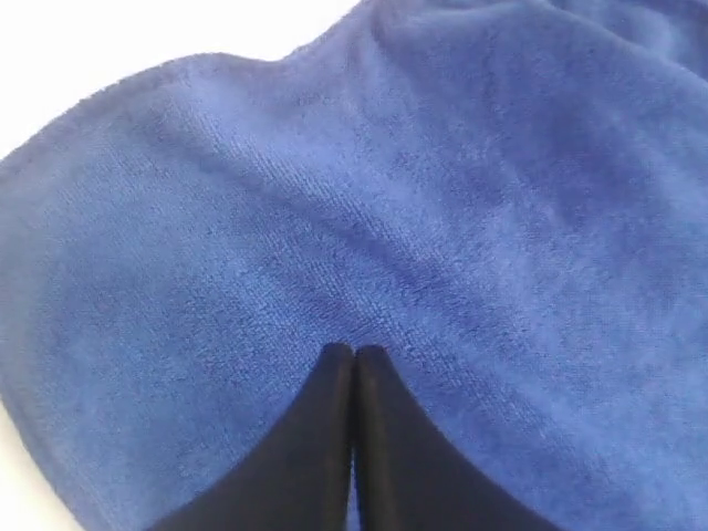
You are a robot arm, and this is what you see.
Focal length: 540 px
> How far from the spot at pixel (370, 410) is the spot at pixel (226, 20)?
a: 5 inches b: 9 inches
a
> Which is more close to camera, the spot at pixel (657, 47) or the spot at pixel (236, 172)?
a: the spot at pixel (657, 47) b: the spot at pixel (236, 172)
b
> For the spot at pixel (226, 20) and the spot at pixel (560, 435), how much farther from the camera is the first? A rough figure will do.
1 inch
